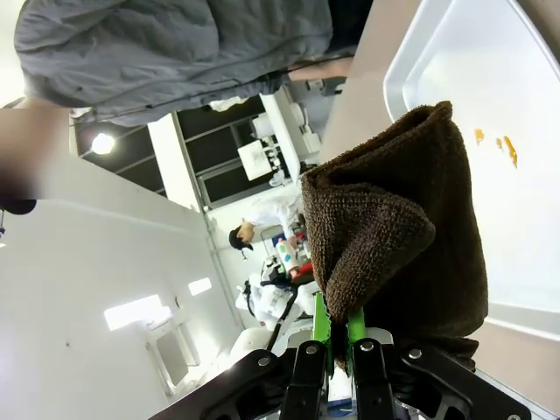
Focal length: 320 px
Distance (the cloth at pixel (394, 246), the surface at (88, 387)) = 2283 millimetres
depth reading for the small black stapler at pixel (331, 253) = Not in view
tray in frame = Yes
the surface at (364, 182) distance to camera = 121 millimetres
